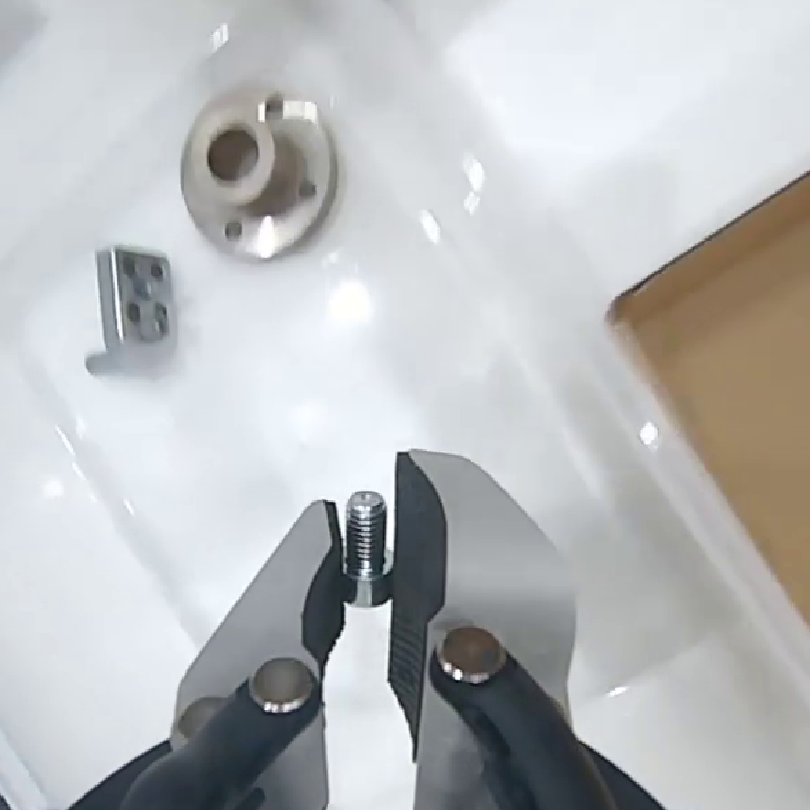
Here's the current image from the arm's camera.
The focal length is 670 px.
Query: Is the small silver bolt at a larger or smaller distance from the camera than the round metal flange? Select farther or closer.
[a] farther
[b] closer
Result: [b] closer
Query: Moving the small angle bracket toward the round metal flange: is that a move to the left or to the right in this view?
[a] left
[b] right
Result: [b] right
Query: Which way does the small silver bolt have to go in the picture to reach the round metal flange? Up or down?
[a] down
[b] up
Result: [b] up
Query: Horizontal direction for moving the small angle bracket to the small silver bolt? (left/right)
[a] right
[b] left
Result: [a] right
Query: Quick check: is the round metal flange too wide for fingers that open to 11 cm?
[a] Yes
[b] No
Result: [b] No
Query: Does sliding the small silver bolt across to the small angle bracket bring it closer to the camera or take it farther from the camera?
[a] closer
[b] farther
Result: [b] farther
